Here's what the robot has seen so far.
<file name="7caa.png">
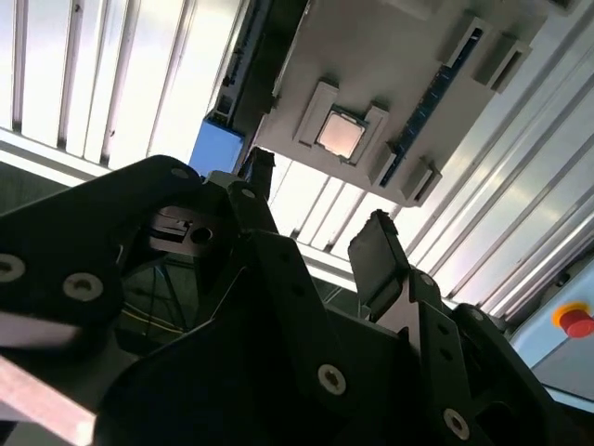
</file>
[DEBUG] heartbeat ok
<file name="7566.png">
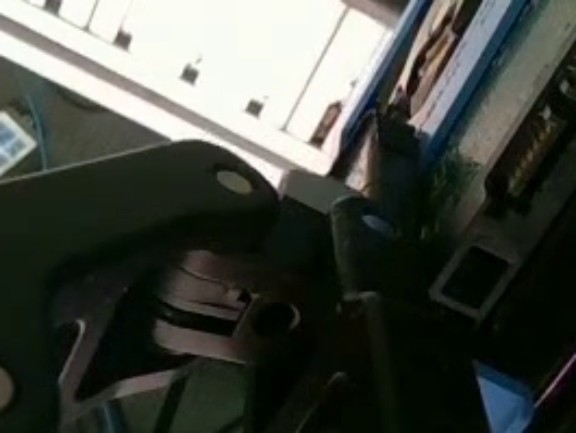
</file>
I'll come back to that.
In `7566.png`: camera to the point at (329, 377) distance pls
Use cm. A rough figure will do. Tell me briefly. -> The depth of the point at (329, 377) is 10 cm.
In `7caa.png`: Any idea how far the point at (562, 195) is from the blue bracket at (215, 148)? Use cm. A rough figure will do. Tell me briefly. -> Going straight from the point at (562, 195) to the blue bracket at (215, 148) covers 35 cm.
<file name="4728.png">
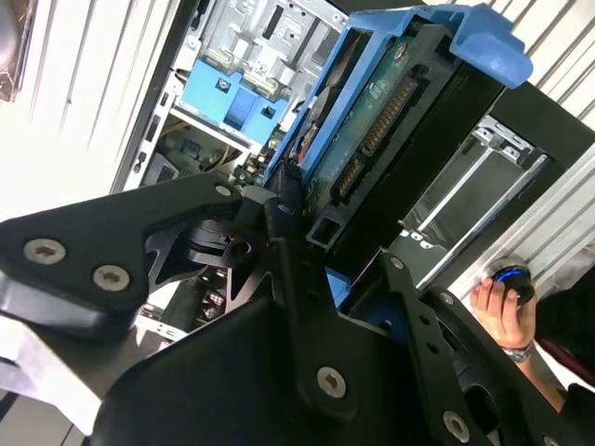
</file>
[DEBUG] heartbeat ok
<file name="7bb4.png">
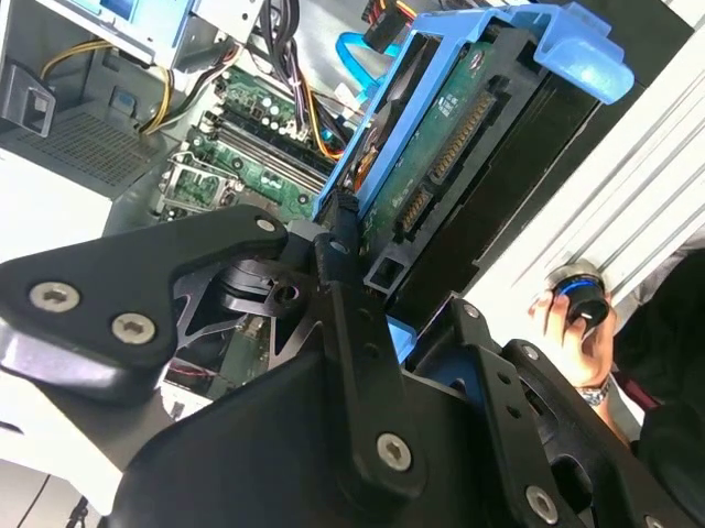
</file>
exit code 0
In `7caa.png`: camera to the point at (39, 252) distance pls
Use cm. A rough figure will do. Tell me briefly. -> The estimated depth of the point at (39, 252) from the camera is 6 cm.
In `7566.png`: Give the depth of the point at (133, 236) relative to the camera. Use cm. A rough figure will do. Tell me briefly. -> From where the picture was taken, the point at (133, 236) is about 10 cm away.
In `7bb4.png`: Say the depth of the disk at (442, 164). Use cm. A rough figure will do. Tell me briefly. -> The distance from the camera to the disk at (442, 164) is 11 cm.
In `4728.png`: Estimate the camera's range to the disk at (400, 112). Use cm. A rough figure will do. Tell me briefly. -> The disk at (400, 112) is at a depth of 11 cm.
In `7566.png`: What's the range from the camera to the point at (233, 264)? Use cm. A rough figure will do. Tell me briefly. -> The z-distance from the camera to the point at (233, 264) is 11 cm.
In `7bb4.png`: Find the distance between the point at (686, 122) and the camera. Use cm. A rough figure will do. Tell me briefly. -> The point at (686, 122) sits 44 cm from the camera.
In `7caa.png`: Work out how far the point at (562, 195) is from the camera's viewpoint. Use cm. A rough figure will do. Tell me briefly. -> The point at (562, 195) is at a depth of 36 cm.
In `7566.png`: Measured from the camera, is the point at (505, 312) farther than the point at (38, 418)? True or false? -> true
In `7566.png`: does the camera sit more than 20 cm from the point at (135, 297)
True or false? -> false
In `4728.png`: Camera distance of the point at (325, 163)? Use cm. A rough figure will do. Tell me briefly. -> The point at (325, 163) appears at a camera distance of 14 cm.
